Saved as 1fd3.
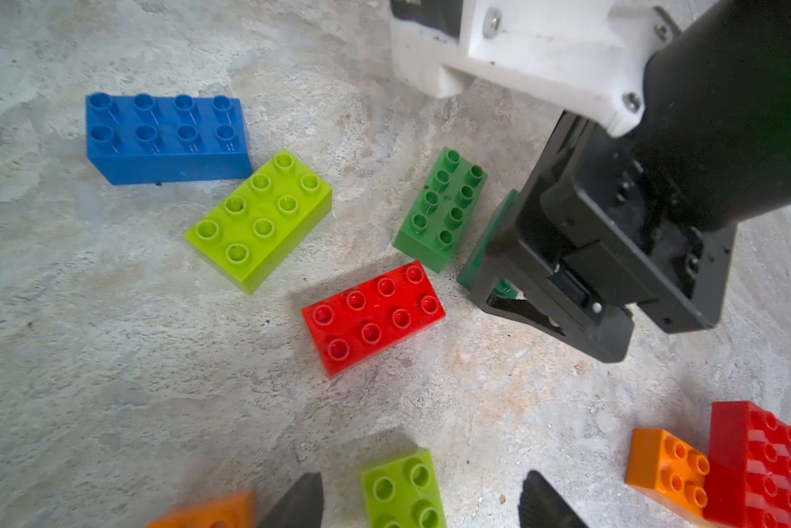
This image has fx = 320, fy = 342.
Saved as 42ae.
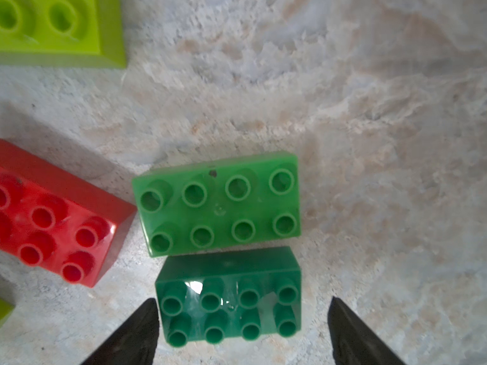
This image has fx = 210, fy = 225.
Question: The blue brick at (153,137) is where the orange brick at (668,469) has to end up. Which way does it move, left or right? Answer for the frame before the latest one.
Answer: Left

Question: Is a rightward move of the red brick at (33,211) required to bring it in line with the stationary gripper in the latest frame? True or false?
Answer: True

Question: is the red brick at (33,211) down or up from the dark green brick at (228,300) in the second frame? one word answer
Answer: Up

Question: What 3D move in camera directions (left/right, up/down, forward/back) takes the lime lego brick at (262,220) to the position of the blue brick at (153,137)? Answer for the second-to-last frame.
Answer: 1.8 inches to the left; 1.3 inches up; 0.1 inches back

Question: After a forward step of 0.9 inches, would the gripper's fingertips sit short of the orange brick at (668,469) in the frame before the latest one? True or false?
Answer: True

